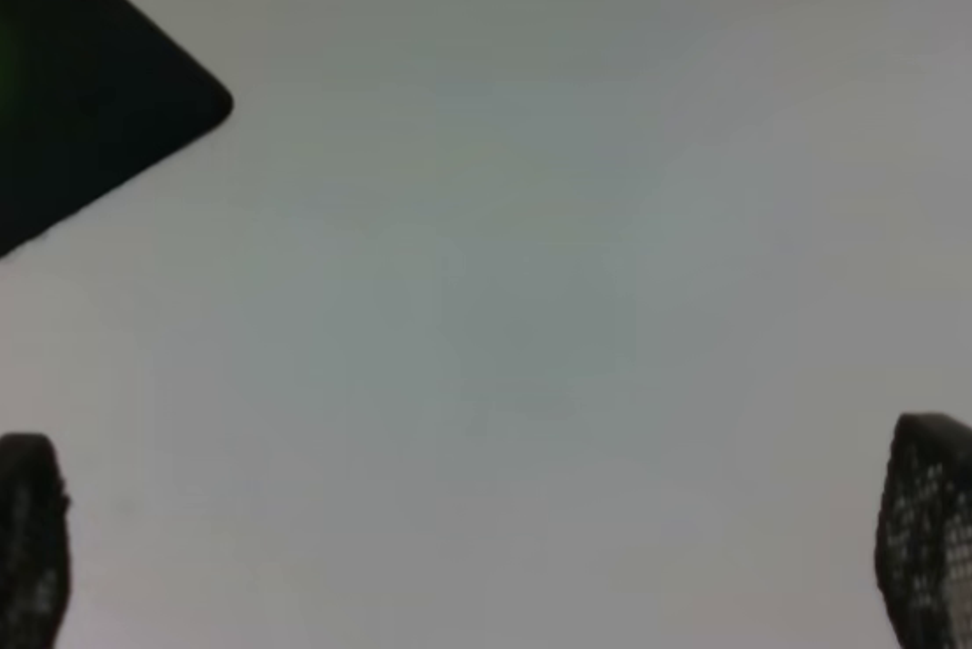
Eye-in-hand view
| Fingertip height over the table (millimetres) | 251 |
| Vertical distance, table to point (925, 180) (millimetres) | 0 |
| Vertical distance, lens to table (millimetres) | 364 |
